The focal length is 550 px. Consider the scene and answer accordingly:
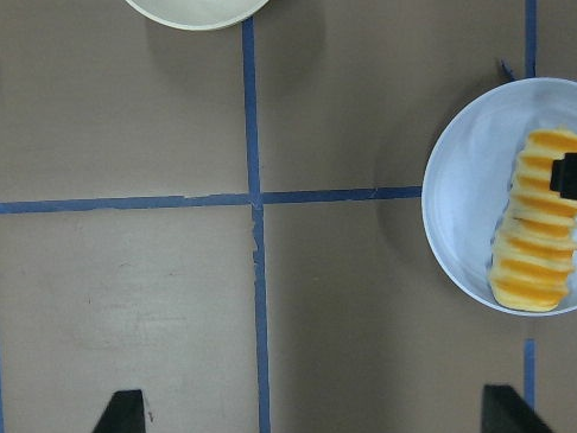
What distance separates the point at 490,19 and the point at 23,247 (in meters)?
0.455

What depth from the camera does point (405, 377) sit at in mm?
507

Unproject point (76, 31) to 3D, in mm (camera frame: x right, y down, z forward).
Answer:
(-183, -160, 463)

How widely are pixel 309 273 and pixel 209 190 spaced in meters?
0.115

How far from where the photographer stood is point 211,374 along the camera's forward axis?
0.498m

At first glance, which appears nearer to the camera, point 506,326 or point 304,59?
point 304,59

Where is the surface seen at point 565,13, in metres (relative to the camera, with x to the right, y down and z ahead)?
(0.240, -0.176, 0.481)

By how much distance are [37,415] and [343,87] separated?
403 mm

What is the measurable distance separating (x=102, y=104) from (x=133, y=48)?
2.21 inches

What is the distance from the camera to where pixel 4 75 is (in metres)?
0.464

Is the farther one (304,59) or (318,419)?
(318,419)

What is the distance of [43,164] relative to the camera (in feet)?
1.552

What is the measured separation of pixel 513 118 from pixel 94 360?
0.428m

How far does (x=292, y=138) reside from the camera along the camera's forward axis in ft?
1.576

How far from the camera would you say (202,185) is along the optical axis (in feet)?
1.579

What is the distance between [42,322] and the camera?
0.487 m

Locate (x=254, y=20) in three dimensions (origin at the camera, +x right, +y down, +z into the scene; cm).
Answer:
(-2.9, -16.9, 46.9)

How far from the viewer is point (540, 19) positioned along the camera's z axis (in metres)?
0.481

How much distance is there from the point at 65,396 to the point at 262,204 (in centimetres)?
24.9

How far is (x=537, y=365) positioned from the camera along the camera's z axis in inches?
20.16

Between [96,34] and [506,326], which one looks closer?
[96,34]
